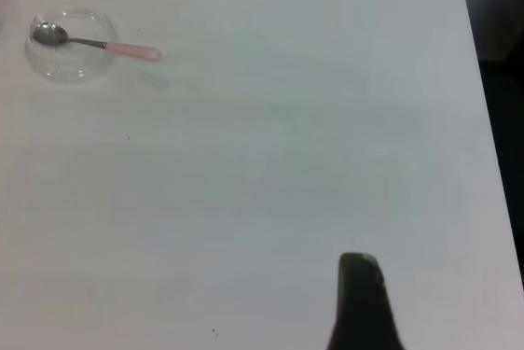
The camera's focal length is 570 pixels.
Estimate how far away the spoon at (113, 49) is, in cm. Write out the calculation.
Real size: about 12.1 cm
Edges: (34, 30), (157, 60)
Size in the image = sqrt((157 - 34)^2 + (60 - 30)^2) = 127 px
Distance from the camera = focal length * real size / size in the image = 570 * 12.1 / 127 = 54.3 cm
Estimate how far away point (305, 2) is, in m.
0.60
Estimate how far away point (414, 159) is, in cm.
51.8
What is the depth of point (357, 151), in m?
0.52
